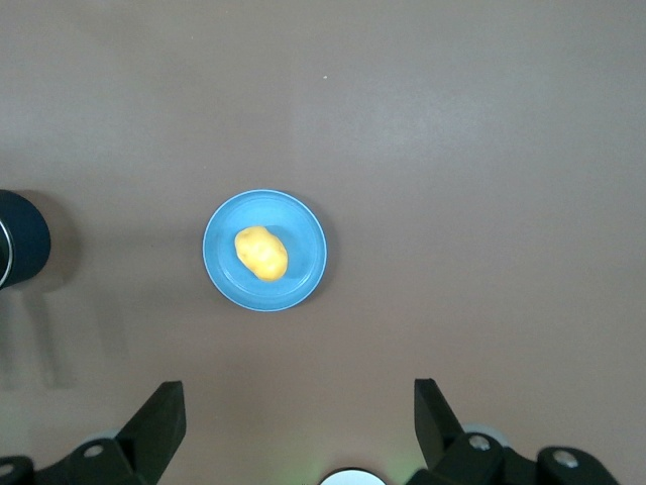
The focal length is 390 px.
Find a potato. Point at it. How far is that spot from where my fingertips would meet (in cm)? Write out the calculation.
Where the fingertips would meet: at (299, 386), depth ≈ 16.4 cm
Potato: at (262, 252), depth ≈ 57.5 cm
Forward = object depth − fingertip depth = 57.5 − 16.4 = 41.1 cm
Right of the fingertips ≈ -8.1 cm
Down from the fingertips ≈ -4.8 cm
Total distance = √(forward² + right² + down²) = √(41.1² + (-8.1)² + (-4.8)²) = 42.2 cm
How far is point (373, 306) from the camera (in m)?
0.648
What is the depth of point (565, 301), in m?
0.632
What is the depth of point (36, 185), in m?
0.634
